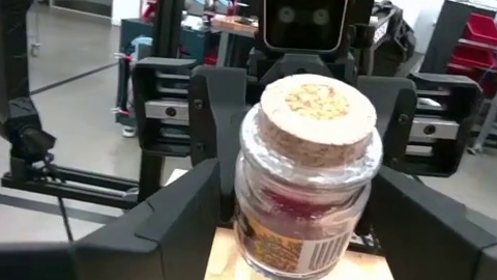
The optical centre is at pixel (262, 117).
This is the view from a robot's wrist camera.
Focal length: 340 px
1. What are the coordinates, in metres, of the jar in a camera-centered frame with axes x right, y down, z forward?
(0.009, 0.017, 0.081)
2. What is the position of the cork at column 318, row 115 expressed in the camera frame? Axes: x right, y down, z forward. Answer in metres.
(0.013, -0.001, 0.082)
